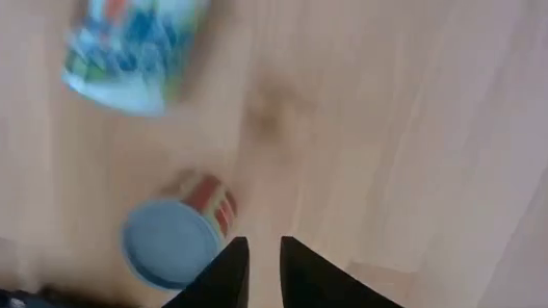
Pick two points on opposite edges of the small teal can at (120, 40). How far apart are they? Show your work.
Physical size ≈ 5.6 cm
Edges: (81, 26), (186, 63)
Size in the image = √((186 − 81)² + (63 − 26)²) = 111 px
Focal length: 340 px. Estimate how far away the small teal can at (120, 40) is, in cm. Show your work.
Depth = focal length × physical size ÷ size in the image = 340 × 5.6 ÷ 111 = 17.2 cm
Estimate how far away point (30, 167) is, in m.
0.265
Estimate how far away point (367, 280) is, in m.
0.253
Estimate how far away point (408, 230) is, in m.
0.235
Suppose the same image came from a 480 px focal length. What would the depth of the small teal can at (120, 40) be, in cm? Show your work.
Depth = focal length × physical size ÷ size in the image = 480 × 5.6 ÷ 111 = 24.2 cm
